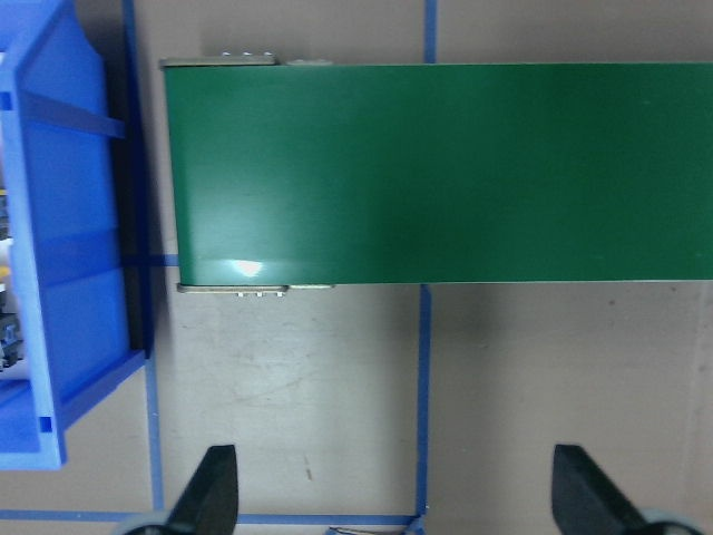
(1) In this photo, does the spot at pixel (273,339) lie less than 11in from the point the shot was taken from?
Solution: nope
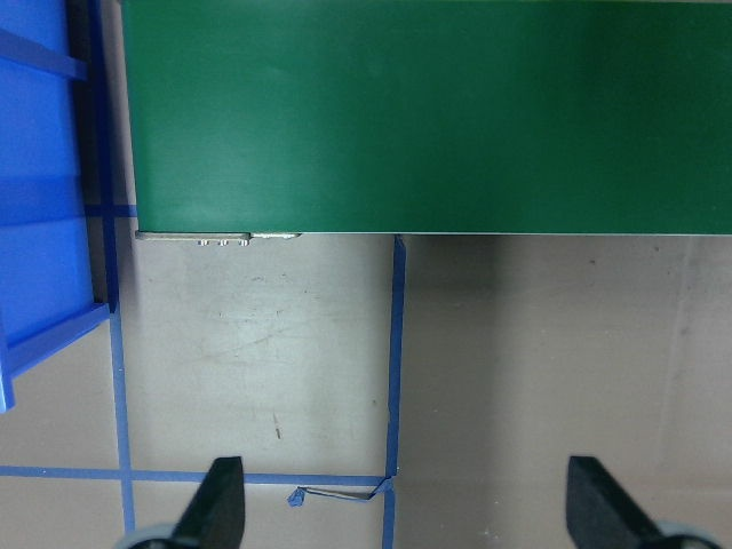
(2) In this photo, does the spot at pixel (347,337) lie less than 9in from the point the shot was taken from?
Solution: nope
